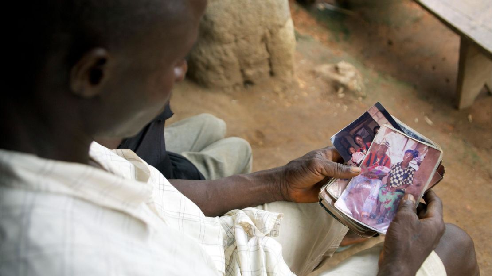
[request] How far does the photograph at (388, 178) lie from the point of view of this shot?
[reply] 87.7 centimetres
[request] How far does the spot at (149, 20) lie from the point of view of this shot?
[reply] 58.5 centimetres
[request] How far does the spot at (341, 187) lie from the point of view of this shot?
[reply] 87.9 centimetres
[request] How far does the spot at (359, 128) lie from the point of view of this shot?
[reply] 90.0 centimetres
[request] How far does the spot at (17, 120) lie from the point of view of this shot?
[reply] 59.2 centimetres
